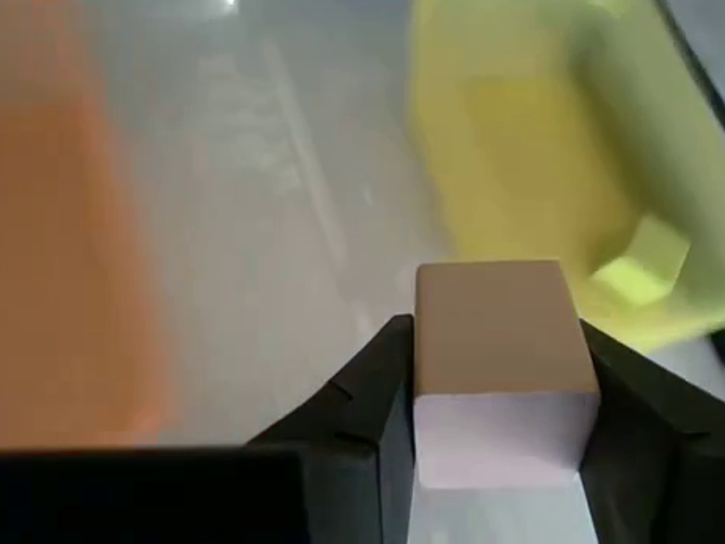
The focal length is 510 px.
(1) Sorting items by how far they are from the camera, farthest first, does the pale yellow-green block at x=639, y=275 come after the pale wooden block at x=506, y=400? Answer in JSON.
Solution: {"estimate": "no"}
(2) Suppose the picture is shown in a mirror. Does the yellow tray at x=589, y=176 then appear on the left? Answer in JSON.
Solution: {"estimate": "yes"}
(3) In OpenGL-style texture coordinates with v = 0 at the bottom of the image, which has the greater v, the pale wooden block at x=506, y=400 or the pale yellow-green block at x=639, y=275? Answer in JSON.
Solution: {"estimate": "the pale yellow-green block"}
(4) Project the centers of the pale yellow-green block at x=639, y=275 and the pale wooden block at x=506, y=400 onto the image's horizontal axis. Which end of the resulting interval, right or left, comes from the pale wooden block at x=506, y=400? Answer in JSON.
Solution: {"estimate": "left"}
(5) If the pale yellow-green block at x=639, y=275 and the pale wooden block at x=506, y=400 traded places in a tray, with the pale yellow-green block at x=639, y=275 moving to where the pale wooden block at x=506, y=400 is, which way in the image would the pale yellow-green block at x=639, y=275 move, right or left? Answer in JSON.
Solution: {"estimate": "left"}
